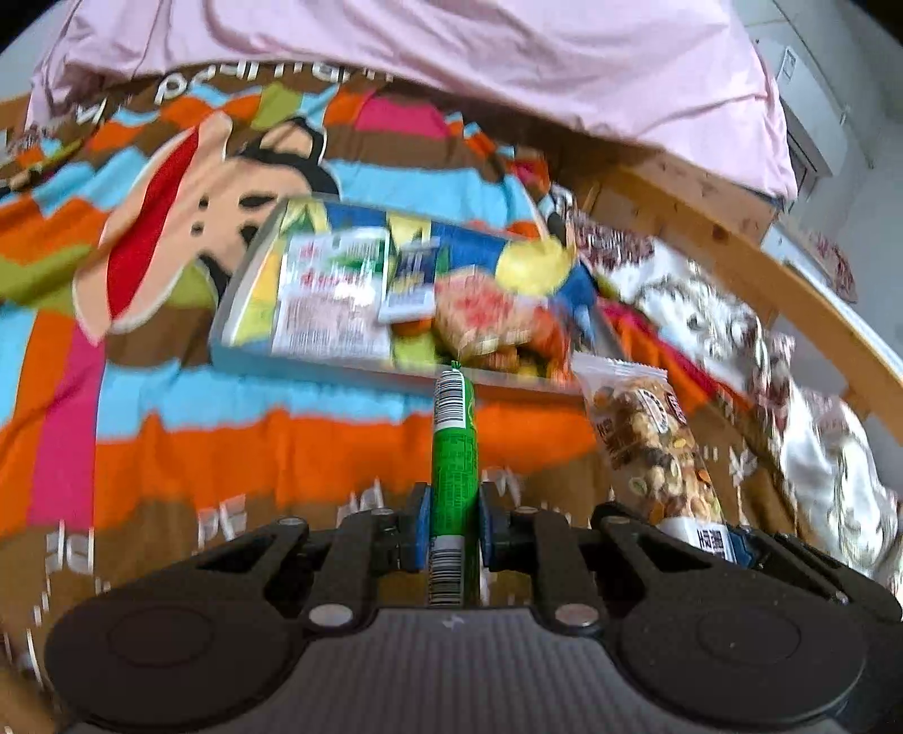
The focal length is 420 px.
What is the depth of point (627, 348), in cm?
39.9
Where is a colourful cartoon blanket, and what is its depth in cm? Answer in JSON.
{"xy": [136, 457], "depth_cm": 18.5}
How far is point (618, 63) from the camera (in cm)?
50.9
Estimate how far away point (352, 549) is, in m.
0.08
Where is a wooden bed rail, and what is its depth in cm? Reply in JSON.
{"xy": [650, 192], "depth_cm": 59.7}
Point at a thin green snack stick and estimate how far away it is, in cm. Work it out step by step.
Position in the image: (456, 480)
Endpoints: (431, 484), (477, 485)
Size in the image = √((477 - 431)² + (485 - 484)²) = 46 px
Actual size ≈ 1.6 cm
Depth = focal length · actual size / size in the image = 420 · 1.6 / 46 = 14.6 cm
